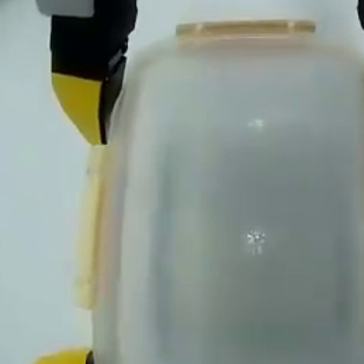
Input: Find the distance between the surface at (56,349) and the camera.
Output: About 6.8 in.
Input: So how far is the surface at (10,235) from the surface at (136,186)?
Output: About 5.3 in apart.
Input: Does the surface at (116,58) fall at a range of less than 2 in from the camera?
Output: No
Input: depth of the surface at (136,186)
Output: 6.1 in, roughly.
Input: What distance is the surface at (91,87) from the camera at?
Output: Its depth is about 4.1 in.
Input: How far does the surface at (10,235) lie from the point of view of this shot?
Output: Estimated at 8.2 in.
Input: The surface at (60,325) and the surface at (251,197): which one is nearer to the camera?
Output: Closer: the surface at (251,197)
